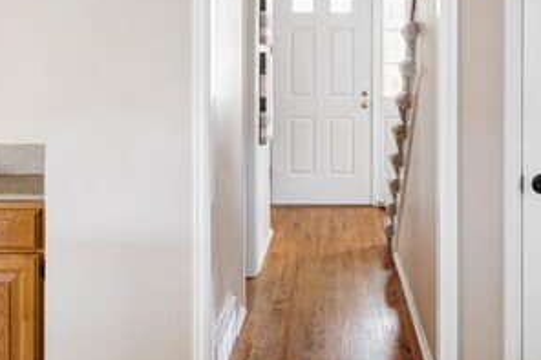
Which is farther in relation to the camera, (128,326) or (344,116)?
(344,116)

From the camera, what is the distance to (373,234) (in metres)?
5.63

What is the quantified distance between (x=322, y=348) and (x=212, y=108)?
4.97 ft

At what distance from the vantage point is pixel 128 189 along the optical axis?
2.45m

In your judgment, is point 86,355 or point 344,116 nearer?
point 86,355

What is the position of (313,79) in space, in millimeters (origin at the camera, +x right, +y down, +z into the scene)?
(406, -947, 6496)

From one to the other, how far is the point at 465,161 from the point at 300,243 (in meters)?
3.04

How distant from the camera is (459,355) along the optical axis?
2455 millimetres

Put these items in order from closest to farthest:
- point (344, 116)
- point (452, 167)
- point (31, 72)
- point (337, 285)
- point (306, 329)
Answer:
point (452, 167) → point (31, 72) → point (306, 329) → point (337, 285) → point (344, 116)

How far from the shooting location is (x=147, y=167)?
2443 millimetres

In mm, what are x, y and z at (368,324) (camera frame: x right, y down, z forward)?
(522, 754, 3784)

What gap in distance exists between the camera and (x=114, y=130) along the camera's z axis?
7.98ft

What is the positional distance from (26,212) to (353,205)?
4.42 meters

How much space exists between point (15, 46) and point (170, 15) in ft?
2.96

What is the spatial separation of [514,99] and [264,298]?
88.5 inches

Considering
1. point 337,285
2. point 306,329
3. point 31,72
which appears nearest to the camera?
point 31,72

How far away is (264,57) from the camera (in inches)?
187

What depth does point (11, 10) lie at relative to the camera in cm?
290

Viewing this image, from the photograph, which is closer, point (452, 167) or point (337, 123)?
point (452, 167)

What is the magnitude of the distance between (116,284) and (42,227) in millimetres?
328

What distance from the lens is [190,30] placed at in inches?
93.3

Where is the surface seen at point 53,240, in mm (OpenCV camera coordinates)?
(-738, 199, 2482)

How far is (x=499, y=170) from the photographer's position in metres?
2.38
